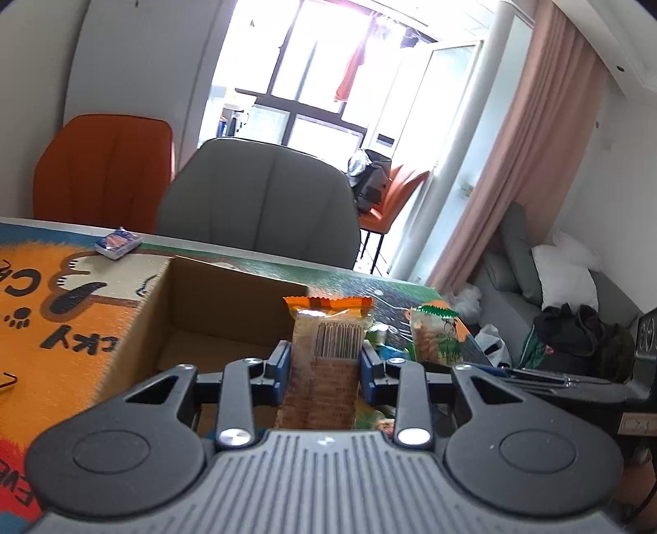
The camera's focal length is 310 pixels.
[request] In three-dimensional space, how far apart are the spot at (469, 35) and the orange chair near (102, 171)? Roughly is fine.
[reply] 120 in
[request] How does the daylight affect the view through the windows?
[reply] It looks bright and overexposed
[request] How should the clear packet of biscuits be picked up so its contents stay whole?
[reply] Gently, without squeezing hard
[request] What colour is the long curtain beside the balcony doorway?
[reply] The curtain is a dusty pink.
